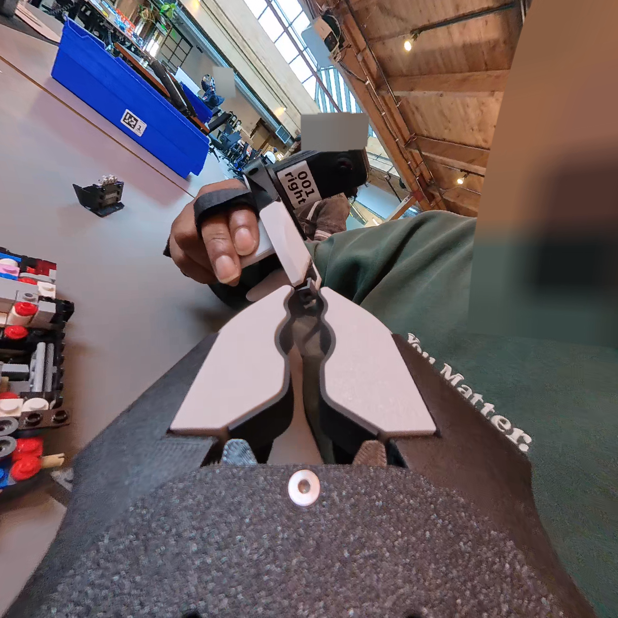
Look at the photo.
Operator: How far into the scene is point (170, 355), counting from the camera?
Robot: about 21.3 cm
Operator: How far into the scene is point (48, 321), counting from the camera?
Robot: about 14.2 cm
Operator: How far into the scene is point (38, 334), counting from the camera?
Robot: about 14.1 cm
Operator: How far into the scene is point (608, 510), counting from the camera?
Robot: about 15.4 cm
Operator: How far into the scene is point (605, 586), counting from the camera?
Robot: about 14.6 cm
